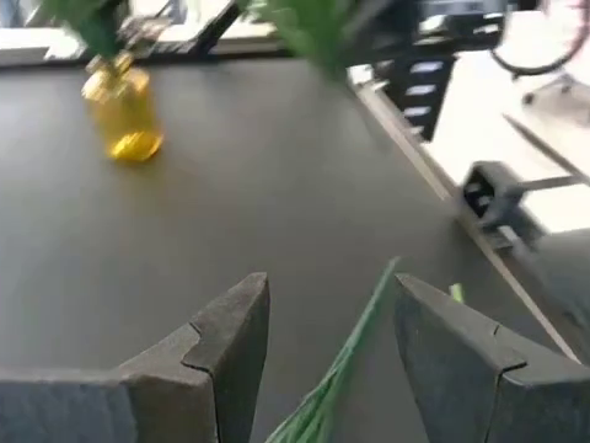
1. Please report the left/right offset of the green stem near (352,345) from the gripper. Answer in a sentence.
Measured left/right from the fingertips, the green stem near (352,345) sits 2.7 centimeters to the right.
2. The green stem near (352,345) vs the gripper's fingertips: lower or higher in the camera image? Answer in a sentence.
In the camera image, the green stem near (352,345) appears lower than the gripper's fingertips.
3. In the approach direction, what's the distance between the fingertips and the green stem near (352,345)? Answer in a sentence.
Along the gripper's pointing direction, the green stem near (352,345) lies ahead of the fingertips by 13.5 centimeters.
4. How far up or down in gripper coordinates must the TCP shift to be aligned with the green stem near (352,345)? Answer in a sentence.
The up/down offset of the green stem near (352,345) from the tool axis, in the tool frame, is 11.7 centimeters down.
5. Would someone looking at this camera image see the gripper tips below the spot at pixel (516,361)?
No.
